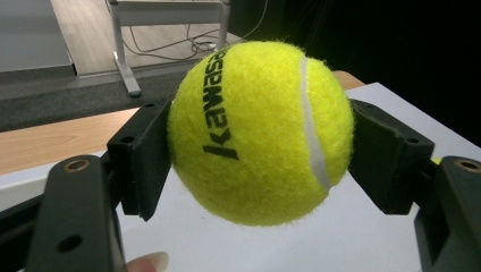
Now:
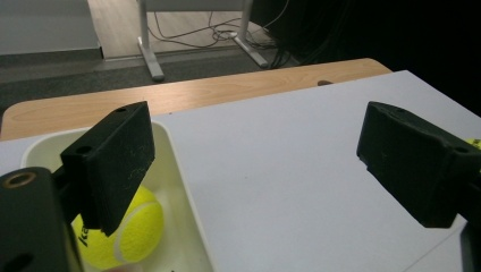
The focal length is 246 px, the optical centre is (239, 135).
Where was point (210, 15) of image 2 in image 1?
[188, 27]
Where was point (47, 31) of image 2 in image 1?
[12, 49]
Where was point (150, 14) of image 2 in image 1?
[125, 28]
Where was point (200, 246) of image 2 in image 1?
out of view
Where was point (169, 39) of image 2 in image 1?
[146, 52]
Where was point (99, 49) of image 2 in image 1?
[71, 66]
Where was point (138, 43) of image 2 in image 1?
[114, 58]
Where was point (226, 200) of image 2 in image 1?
[180, 247]
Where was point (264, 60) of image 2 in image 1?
hidden
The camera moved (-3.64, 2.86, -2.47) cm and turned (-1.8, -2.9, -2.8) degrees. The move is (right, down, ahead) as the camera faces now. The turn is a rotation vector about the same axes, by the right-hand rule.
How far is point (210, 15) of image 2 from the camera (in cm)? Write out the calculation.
In image 1: (188, 27)
Lens distortion: small
Without the rotation = (188, 27) rotated by (1.8, 2.9, 2.8) degrees = (206, 17)
Disparity in x = 206 - 210 = -4 px, too small to triangulate
Depth ~ 243.4 cm
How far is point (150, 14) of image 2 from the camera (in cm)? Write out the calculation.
In image 1: (125, 28)
Lens distortion: small
Without the rotation = (125, 28) rotated by (1.8, 2.9, 2.8) degrees = (144, 16)
Disparity in x = 144 - 150 = -6 px, too small to triangulate
Depth ~ 218.8 cm
